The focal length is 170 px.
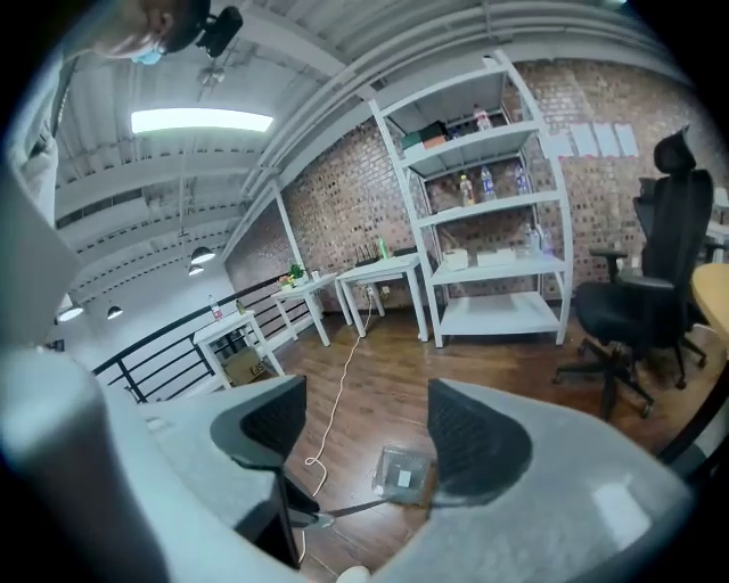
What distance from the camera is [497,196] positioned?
114.4 cm

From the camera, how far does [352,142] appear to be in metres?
1.581

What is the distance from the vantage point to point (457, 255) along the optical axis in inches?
42.30

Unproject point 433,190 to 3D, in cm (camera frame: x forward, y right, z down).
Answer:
(141.1, 62.1, -94.2)

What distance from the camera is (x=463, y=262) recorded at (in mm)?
1082

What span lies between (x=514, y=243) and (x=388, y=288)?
1407 millimetres

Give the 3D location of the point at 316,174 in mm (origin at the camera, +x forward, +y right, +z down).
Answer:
(1990, -674, -1562)

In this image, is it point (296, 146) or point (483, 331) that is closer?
point (483, 331)

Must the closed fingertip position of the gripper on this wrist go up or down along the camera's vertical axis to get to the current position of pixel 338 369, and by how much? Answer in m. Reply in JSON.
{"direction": "down", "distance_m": 0.647}

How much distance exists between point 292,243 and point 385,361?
2.188m

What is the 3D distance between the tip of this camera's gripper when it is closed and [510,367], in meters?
1.284

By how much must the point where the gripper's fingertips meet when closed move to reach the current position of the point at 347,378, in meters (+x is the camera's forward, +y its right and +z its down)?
(1.209, -0.145, 0.657)

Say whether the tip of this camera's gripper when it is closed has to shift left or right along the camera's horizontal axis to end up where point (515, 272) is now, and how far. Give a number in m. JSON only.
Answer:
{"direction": "right", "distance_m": 0.916}

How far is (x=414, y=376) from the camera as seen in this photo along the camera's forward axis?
1.129 m

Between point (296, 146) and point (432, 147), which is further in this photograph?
point (296, 146)

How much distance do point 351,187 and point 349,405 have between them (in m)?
2.143

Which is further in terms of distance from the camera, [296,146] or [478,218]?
[296,146]

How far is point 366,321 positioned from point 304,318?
4.058ft

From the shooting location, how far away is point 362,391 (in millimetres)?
1141

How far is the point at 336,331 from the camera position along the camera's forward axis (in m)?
2.223

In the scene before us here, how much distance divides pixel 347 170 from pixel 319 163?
0.487 m

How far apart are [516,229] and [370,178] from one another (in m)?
1.514

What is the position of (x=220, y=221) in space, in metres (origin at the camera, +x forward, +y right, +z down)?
(2.940, -3.194, -1.539)

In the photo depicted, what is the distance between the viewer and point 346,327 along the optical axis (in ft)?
7.459

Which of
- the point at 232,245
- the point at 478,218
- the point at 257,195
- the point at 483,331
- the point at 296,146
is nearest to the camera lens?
the point at 483,331

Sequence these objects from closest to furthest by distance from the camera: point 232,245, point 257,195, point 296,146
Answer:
point 296,146
point 257,195
point 232,245

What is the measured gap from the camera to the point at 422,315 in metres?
1.381
